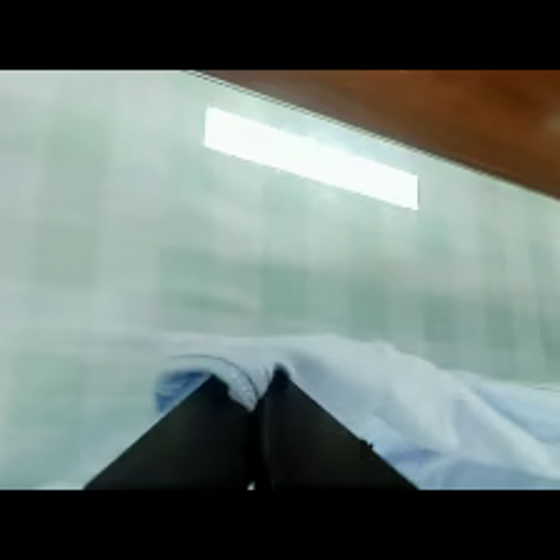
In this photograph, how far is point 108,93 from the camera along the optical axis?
399 mm

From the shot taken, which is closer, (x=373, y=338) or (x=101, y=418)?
(x=101, y=418)

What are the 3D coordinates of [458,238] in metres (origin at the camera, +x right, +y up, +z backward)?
(0.179, 0.046, -0.542)

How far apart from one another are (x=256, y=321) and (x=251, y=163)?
12.0 cm

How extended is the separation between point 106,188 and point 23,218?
0.06m

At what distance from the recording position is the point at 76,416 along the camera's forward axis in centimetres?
33.0

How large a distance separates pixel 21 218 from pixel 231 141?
0.543ft

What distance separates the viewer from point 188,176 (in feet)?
1.36

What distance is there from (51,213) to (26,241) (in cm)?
2.3

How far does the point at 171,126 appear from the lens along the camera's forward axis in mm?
416

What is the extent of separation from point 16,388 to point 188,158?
0.19m

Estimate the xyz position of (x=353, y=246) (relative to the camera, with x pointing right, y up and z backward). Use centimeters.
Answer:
(7.3, 3.4, -47.4)

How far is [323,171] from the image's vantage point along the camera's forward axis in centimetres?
48.0

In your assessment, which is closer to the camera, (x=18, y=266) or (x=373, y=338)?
(x=18, y=266)

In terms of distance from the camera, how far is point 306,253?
448 mm

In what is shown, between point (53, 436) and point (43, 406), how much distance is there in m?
0.02

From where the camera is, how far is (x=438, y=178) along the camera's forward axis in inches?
21.77

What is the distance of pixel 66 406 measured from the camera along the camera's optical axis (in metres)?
0.33

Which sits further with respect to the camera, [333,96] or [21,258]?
[333,96]

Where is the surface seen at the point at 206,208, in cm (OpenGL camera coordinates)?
(-3.7, 5.6, -41.3)

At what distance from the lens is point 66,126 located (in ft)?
1.24
